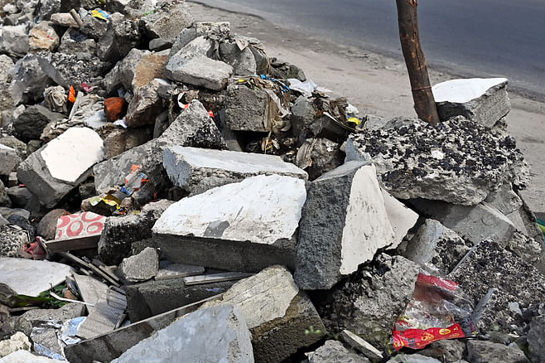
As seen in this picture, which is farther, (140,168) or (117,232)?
(140,168)

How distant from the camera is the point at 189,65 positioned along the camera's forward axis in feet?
16.2

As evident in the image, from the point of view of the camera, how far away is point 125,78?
5722 millimetres

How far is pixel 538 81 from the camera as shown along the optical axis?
7730mm

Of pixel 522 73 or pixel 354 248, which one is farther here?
pixel 522 73

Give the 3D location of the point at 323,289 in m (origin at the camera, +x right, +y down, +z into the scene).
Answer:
(0.20, 0.43, 2.98)

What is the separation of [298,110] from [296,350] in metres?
1.94

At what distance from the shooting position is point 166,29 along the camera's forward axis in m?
6.09

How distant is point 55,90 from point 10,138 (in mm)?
623

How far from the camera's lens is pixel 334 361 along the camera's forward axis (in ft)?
9.09

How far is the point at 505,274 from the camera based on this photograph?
3.28m

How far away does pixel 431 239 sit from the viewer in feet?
11.1

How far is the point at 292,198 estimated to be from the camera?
330 cm

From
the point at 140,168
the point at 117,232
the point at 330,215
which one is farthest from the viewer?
the point at 140,168

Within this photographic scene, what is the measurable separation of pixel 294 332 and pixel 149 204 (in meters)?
1.38

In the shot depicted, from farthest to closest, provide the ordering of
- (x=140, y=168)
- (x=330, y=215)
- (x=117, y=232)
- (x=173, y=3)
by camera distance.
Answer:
1. (x=173, y=3)
2. (x=140, y=168)
3. (x=117, y=232)
4. (x=330, y=215)

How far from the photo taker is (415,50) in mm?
4301

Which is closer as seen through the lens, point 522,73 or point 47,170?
point 47,170

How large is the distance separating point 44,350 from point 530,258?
232 centimetres

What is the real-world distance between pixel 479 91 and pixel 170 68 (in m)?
2.02

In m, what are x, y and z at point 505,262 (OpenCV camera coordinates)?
(1.01, 0.35, 3.33)

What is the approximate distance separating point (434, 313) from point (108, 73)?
4.17 metres

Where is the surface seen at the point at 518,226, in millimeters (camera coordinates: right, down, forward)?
(1208, 225, 3774)
